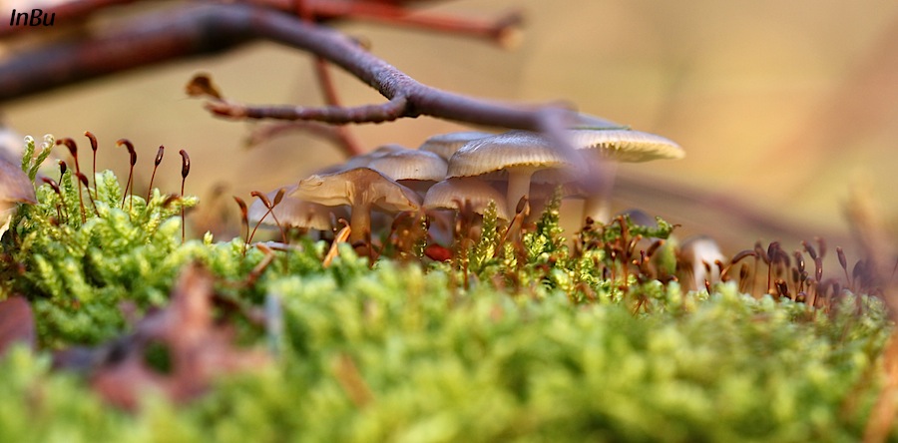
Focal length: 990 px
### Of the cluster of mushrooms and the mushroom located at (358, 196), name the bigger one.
cluster of mushrooms

